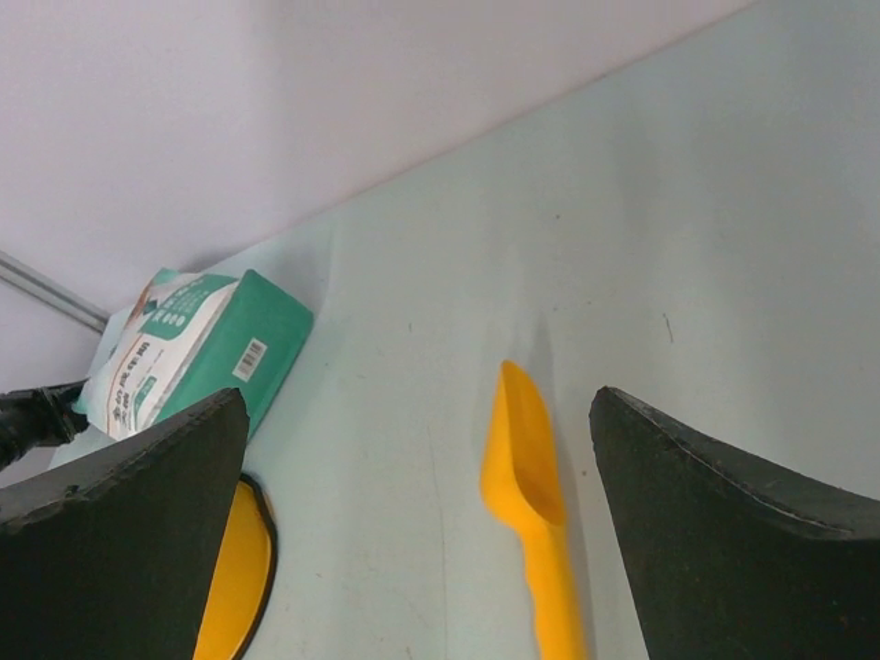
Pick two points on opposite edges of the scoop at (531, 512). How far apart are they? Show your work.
Physical span ≈ 4.5 cm
Edges: (498, 518), (564, 507)
Span in the image = √((564 - 498)² + (518 - 507)²) = 67 px
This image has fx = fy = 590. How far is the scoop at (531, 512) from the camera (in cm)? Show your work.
Depth = focal length · physical span / span in the image = 590 · 4.5 / 67 = 39.6 cm
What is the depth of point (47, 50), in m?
0.625
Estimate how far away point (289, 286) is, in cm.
73.0
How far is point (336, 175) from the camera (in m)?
0.741
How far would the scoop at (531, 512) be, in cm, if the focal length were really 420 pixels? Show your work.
Depth = focal length · physical span / span in the image = 420 · 4.5 / 67 = 28.2 cm
